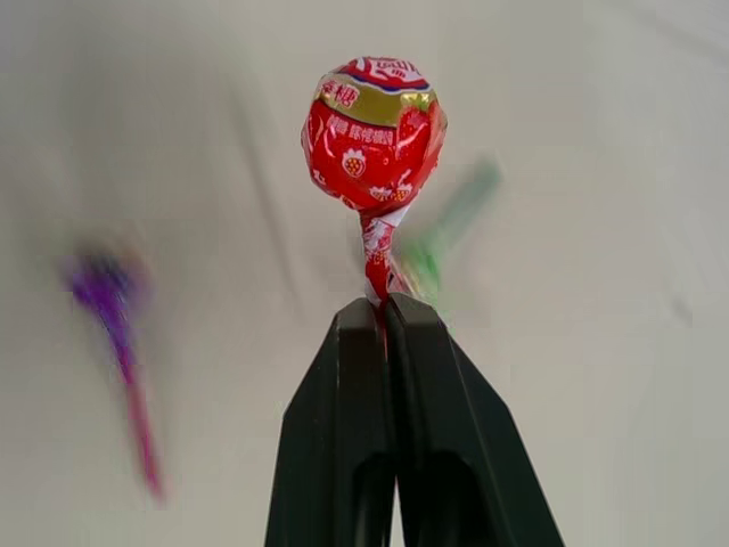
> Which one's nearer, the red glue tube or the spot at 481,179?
Red glue tube not visible.
